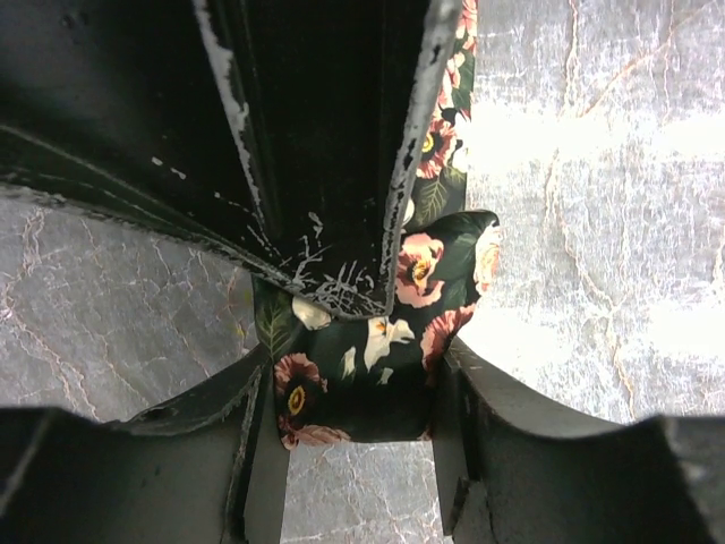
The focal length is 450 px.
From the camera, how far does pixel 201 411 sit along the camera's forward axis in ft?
0.25

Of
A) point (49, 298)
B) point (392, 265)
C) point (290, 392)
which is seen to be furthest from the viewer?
point (49, 298)

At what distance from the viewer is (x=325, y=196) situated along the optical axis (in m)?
0.07

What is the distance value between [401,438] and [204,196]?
0.08m

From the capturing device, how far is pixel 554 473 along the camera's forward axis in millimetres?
50

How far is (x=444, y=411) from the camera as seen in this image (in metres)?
0.11

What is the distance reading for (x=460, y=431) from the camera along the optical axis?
8.9 centimetres

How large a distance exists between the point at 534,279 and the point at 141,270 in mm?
137

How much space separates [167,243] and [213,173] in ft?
0.30

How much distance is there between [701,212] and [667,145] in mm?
29

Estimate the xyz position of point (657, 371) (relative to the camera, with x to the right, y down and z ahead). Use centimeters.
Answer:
(11.2, 3.8, 17.1)

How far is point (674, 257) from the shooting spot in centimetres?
16.5

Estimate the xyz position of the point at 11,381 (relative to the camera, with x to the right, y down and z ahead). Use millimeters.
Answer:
(-122, 37, 150)

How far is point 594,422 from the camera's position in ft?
0.22

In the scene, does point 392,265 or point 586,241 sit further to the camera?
point 586,241

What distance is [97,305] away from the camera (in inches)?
5.86

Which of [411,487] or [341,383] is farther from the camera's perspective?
[411,487]
